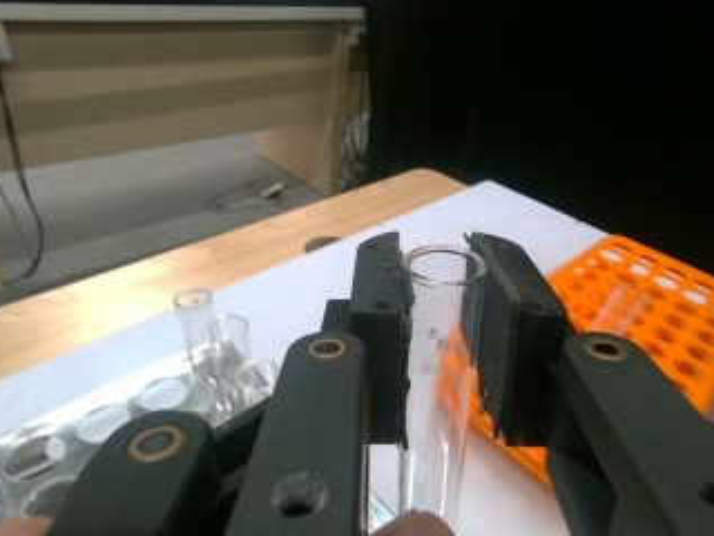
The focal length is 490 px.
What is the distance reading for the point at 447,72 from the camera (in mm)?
1354

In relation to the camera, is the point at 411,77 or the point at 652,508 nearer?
the point at 652,508

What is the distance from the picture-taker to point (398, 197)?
23.34 inches

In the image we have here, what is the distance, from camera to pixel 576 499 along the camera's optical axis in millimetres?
70

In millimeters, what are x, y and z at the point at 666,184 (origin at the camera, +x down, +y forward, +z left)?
(-178, 989, -658)

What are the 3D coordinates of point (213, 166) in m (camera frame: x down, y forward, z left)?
(-0.452, 2.193, 0.636)

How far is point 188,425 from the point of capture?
0.208ft

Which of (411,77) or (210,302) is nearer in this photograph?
(210,302)

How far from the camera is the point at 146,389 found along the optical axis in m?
0.209

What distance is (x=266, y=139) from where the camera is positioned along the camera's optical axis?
7.219ft

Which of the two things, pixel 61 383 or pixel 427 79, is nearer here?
pixel 61 383

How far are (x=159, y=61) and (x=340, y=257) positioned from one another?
4.026 feet

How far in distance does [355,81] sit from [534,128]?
785mm

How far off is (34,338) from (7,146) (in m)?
1.145

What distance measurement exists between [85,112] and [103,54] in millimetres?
159

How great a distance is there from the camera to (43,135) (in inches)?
50.77

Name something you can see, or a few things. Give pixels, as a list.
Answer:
- clear glass test tube [431,369]

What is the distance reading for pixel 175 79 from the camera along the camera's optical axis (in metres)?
1.433
